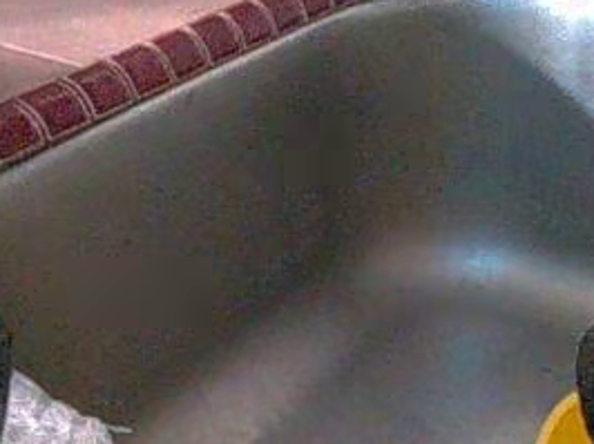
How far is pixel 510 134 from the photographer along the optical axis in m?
0.413

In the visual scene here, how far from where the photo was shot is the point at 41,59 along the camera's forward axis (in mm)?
313

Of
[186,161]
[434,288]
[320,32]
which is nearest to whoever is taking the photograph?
[186,161]

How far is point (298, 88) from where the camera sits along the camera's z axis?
37.1 centimetres

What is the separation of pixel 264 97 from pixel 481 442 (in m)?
0.163

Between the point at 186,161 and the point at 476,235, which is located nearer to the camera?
the point at 186,161

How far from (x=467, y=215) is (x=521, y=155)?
38mm

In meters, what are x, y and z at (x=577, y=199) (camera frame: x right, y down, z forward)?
(0.125, -0.010, 0.412)

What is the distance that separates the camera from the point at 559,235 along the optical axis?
1.381 feet

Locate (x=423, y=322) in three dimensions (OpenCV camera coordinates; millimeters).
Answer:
(58, 47, 419)

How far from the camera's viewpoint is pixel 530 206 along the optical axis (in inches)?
16.63

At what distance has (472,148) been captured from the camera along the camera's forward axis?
1.377 feet

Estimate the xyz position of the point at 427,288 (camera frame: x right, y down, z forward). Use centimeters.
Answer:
(6.1, 3.2, 42.9)

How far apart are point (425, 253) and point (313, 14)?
130 mm

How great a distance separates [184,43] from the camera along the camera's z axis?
1.067ft

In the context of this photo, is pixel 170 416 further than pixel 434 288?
No

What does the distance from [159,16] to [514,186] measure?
0.597 feet

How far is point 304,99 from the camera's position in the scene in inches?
14.84

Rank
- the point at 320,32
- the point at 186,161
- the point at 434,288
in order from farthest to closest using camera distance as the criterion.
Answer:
the point at 434,288, the point at 320,32, the point at 186,161

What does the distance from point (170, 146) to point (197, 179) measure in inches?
0.83

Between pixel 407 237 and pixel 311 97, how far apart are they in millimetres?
93

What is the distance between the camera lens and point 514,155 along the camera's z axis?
0.416m
